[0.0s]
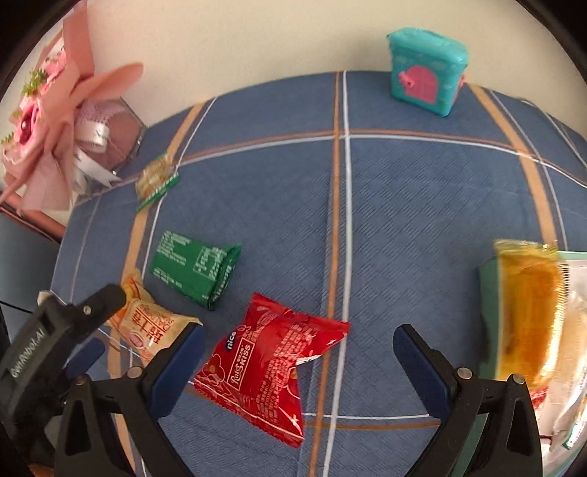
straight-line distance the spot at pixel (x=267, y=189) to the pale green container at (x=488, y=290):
18.6 centimeters.
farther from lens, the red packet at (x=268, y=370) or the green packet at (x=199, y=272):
The green packet.
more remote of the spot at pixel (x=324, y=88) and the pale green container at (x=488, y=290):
The spot at pixel (x=324, y=88).
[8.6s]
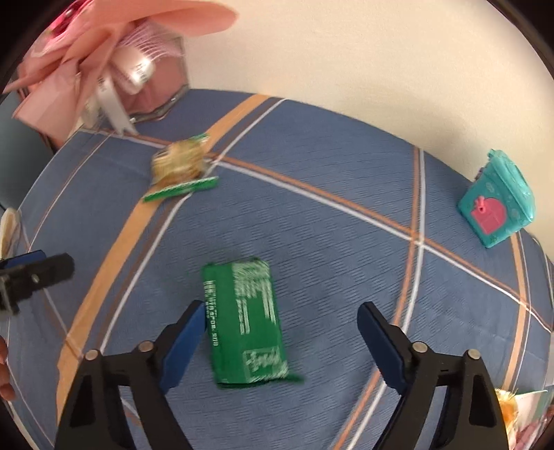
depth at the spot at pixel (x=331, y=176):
18.3 centimeters.
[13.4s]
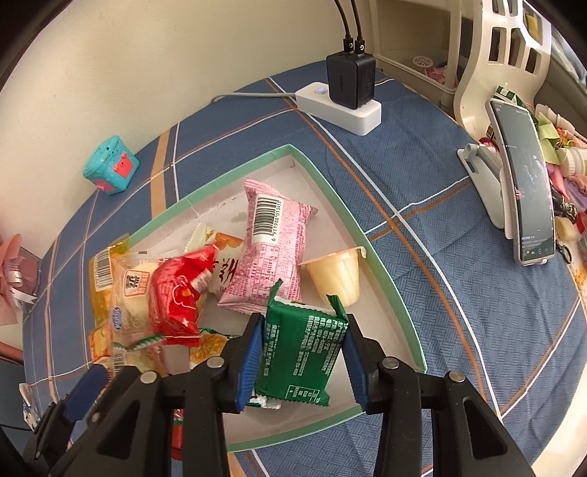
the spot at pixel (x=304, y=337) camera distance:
10.2 centimeters.
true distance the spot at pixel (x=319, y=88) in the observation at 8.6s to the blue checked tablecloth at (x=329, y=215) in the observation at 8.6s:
18.9 centimeters.
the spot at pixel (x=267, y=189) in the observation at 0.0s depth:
18.3 centimeters.
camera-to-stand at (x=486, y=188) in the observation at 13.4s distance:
18.0 centimeters.
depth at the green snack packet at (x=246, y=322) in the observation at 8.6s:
10.5 centimeters.
